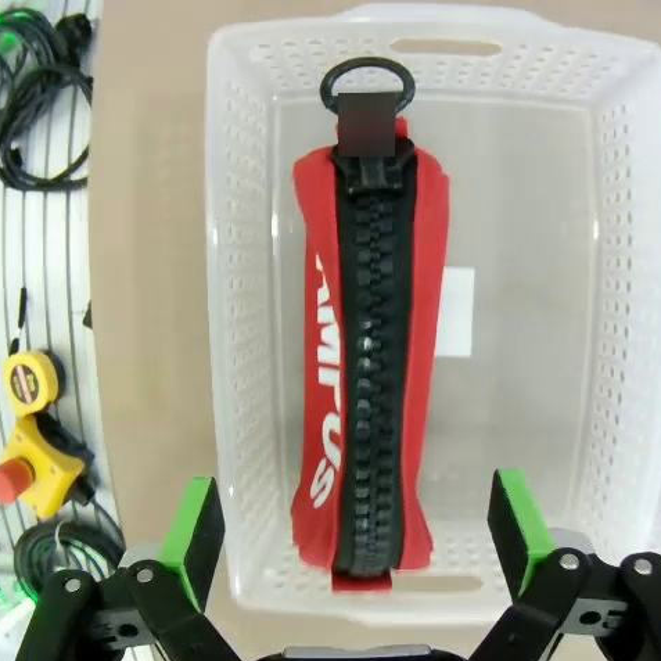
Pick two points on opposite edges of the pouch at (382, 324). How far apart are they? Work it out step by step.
Physical size ≈ 5.6 cm
Edges: (303, 324), (436, 324)
Size in the image = 436 - 303 = 133 px
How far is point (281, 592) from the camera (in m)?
0.244
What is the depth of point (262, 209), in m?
0.265
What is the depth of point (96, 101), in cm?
27.5
